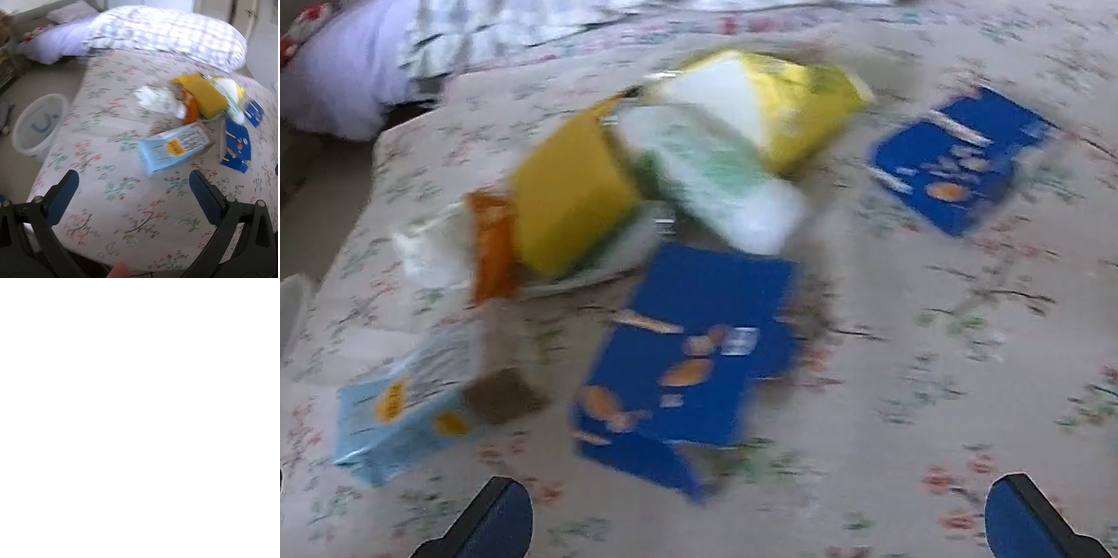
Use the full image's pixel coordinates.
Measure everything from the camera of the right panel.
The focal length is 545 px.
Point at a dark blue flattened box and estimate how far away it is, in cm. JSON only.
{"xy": [689, 359], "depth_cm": 21.4}
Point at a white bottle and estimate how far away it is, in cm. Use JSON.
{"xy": [724, 174], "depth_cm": 24.1}
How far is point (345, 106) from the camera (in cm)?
88.9
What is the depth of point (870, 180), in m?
0.27
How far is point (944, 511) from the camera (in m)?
0.18
